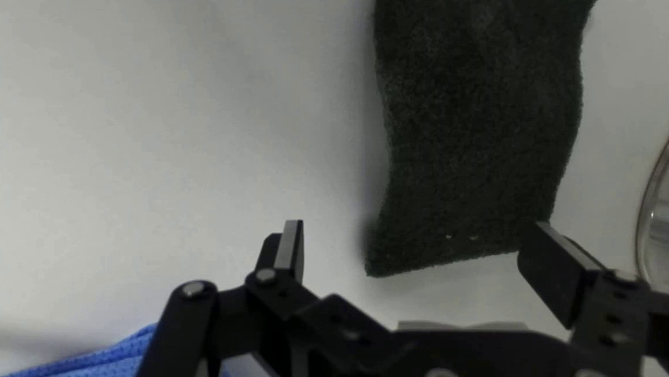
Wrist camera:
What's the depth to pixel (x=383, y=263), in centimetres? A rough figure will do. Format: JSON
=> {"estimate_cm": 23}
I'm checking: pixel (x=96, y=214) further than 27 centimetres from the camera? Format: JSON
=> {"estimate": false}
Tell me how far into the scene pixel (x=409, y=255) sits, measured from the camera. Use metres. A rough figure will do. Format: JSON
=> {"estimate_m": 0.23}
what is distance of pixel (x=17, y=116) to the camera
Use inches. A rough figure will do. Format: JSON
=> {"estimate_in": 7}
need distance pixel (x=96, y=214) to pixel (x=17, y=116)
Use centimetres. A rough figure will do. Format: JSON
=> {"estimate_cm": 5}
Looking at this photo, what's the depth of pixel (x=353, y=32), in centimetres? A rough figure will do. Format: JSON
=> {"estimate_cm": 19}
